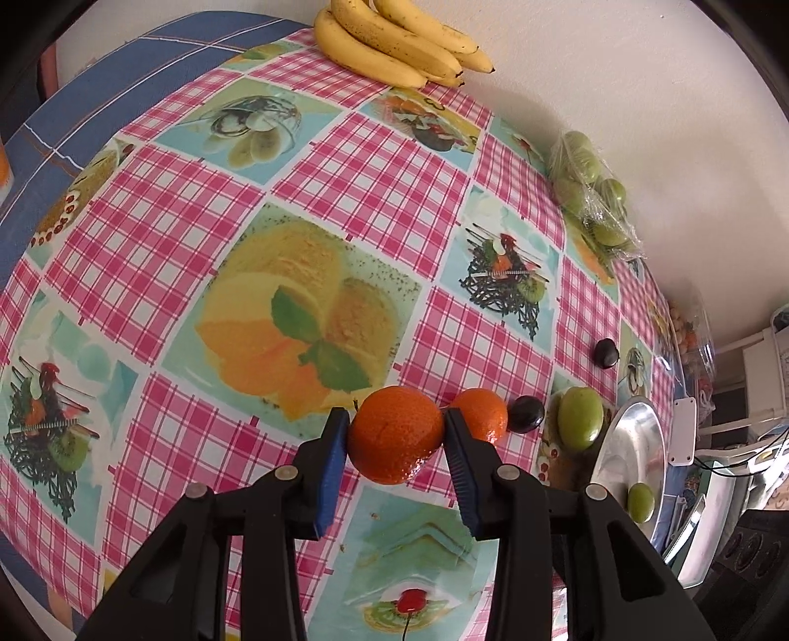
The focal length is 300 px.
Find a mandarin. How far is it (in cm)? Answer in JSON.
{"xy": [395, 430], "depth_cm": 10.4}
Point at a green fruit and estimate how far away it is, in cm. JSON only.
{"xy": [579, 419], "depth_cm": 18.7}
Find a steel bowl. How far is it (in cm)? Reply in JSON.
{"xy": [631, 457], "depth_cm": 25.4}
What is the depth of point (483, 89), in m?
0.295
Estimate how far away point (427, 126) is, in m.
0.241
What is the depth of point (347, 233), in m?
0.178
